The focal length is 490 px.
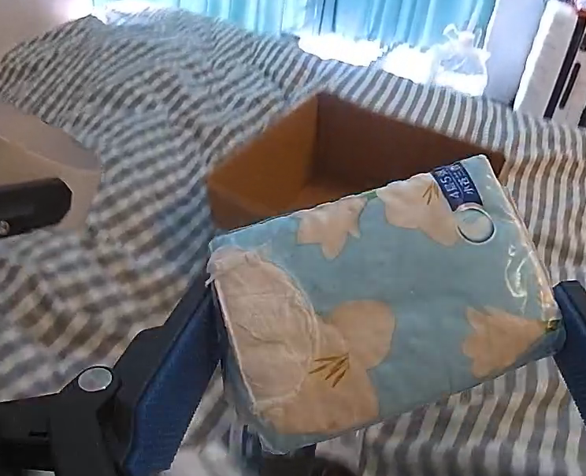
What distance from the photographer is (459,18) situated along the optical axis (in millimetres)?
2156

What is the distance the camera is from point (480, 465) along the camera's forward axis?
289mm

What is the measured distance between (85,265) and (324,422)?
0.33 metres

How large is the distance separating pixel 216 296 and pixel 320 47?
2404 mm

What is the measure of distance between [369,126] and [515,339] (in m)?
0.43

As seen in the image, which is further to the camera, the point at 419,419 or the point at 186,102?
the point at 186,102

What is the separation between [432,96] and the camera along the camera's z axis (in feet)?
2.33

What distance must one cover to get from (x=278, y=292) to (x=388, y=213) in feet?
0.10

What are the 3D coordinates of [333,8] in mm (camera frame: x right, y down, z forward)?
(185, -1197, 2342)

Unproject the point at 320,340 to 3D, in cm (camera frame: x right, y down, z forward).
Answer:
(0.5, 2.2, 10.1)

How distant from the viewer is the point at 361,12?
91.46 inches

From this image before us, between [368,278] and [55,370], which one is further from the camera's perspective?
[55,370]

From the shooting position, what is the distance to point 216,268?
110mm

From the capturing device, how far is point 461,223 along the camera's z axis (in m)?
0.10

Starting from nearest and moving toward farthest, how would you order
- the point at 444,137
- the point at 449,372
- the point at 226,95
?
the point at 449,372 → the point at 444,137 → the point at 226,95

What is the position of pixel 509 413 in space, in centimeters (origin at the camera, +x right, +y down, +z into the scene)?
(15.5, 13.9, 32.4)

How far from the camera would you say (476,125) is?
660mm

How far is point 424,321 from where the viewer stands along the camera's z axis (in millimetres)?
99

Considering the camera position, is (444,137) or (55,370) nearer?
(55,370)

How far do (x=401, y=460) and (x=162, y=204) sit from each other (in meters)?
0.32

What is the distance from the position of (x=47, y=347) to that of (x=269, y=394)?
0.958ft

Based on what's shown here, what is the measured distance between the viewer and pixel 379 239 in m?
0.11

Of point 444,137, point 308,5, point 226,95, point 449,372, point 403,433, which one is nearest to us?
point 449,372
